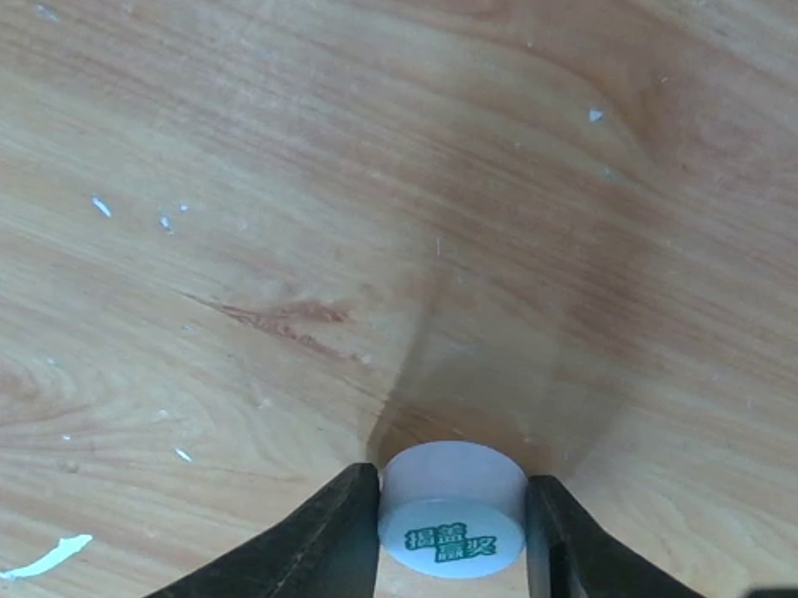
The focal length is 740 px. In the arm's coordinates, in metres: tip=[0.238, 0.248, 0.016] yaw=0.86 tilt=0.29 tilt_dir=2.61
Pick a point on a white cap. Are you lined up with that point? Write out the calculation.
White cap: at (453, 487)
Spot straight below the gripper: (450, 482)
Error right in the picture ~ 0.002 m
Error up in the picture ~ 0.006 m
Picture right, in the arm's axes = (cos(yaw), sin(yaw)) = (cos(0.86), sin(0.86)) = (0.652, 0.758)
Picture up, in the arm's axes = (-sin(yaw), cos(yaw)) = (-0.758, 0.652)
Move = error right * picture right + error up * picture up = 0.002 * (0.652, 0.758) + 0.006 * (-0.758, 0.652) = (-0.003, 0.005) m
New position = tip + move = (0.238, 0.248) + (-0.003, 0.005) = (0.235, 0.253) m
Length of the move = sqrt((-0.003)**2 + 0.005**2) = 0.006 m
Lined up (within 0.02 m)? 0.006 < 0.02, so yes
